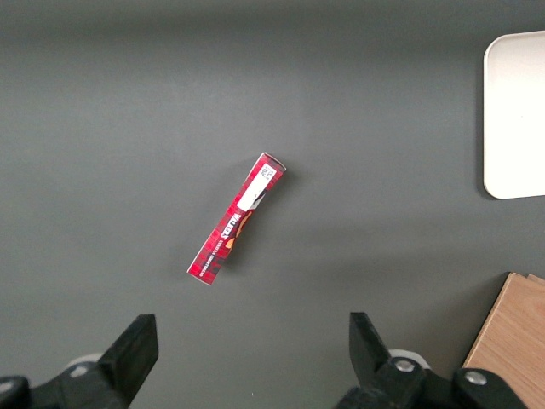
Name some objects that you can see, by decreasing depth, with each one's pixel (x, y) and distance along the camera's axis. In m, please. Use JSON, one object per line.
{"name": "white plastic tray", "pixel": [514, 66], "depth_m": 0.528}
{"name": "red snack box", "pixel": [266, 172], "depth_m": 0.475}

